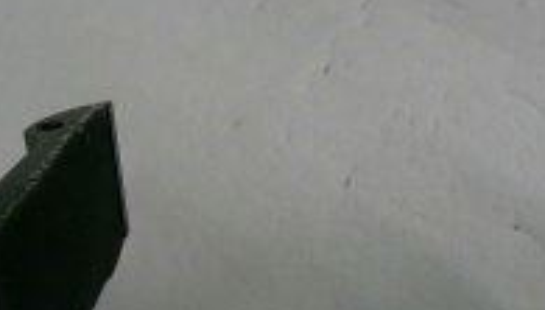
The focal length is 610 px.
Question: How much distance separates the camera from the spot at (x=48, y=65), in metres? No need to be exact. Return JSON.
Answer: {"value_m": 0.15}

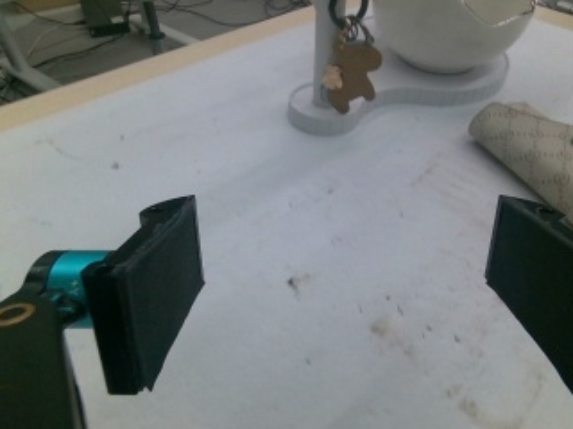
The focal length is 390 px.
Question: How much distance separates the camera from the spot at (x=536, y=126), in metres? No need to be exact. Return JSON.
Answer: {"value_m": 0.26}

